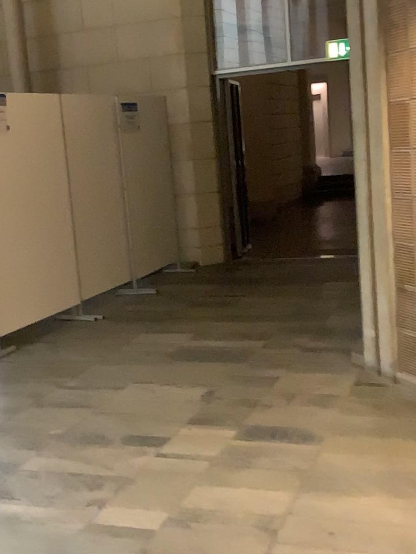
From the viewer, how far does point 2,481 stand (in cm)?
382

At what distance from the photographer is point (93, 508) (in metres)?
3.47

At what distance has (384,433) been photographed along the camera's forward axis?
13.5 ft

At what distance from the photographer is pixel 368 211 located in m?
4.92

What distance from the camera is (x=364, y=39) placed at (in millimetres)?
4671

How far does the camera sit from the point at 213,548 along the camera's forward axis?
3.08 m

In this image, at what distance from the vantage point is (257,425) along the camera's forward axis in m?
4.31

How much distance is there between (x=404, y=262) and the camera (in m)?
4.75

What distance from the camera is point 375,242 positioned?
4.82m
